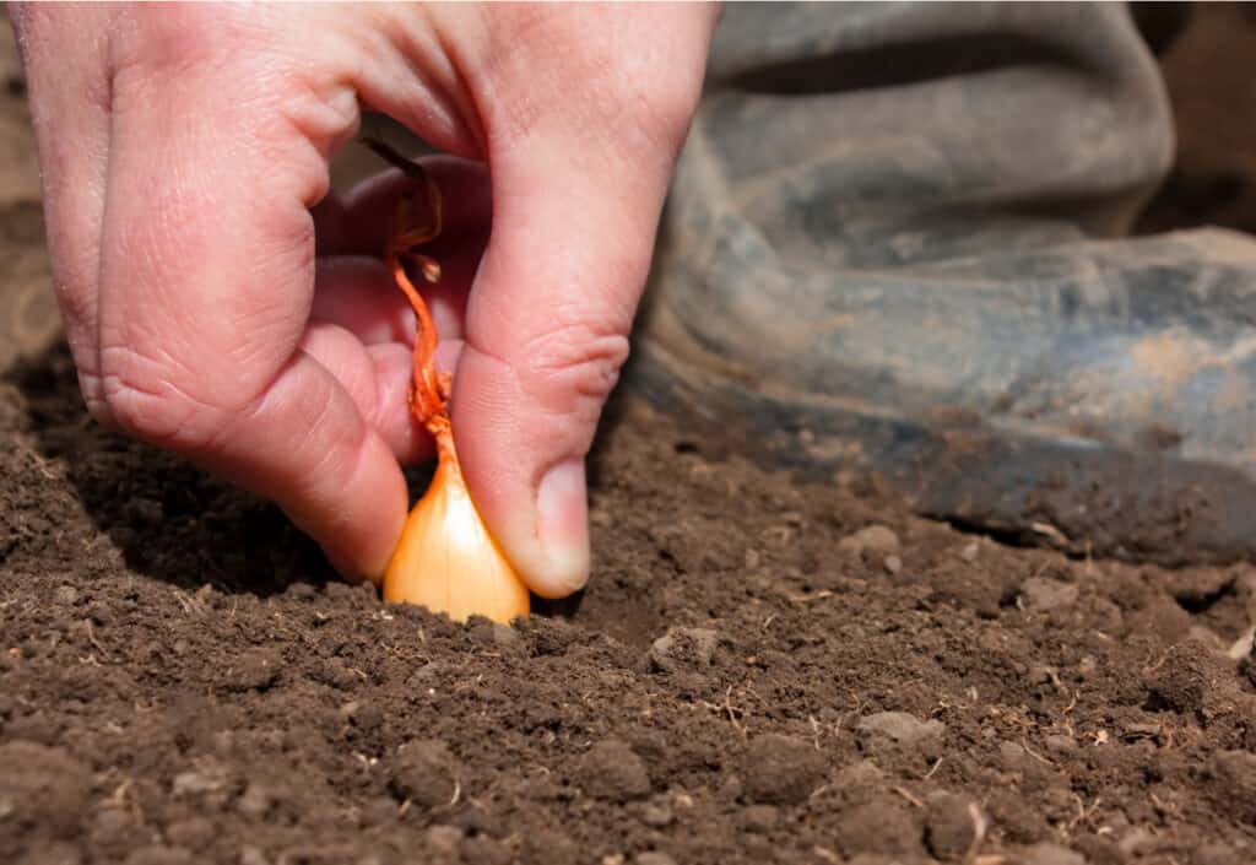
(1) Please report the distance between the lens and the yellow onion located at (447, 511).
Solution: Roughly 291 mm.
